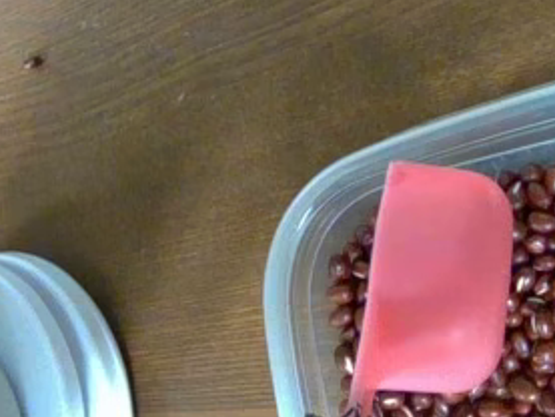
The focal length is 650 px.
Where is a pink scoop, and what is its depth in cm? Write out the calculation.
Location: (441, 245)
Opposite edges: (423, 392), (456, 170)
Size in the image = sqrt((456 - 423)^2 + (392 - 170)^2) = 224 px
Real size ≈ 4.0 cm
Depth = focal length * real size / size in the image = 650 * 4.0 / 224 = 11.6 cm
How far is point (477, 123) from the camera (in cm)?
15.2
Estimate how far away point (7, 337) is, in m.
0.278
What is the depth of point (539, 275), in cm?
17.2
